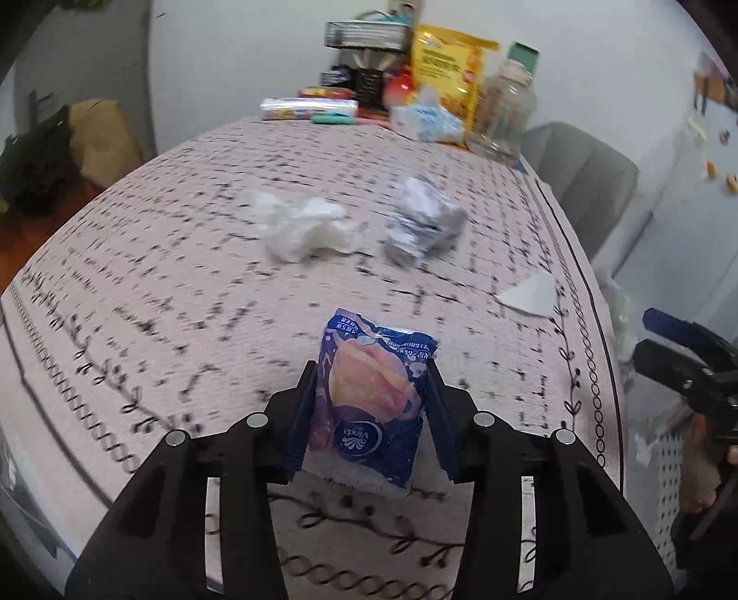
Straight-line distance, the surface at (x=226, y=134) to the surface at (x=383, y=75): 51.6cm.
The distance between the lens and the surface at (x=434, y=263) is 22.5cm.
The depth of the surface at (x=311, y=340) is 16.1cm.
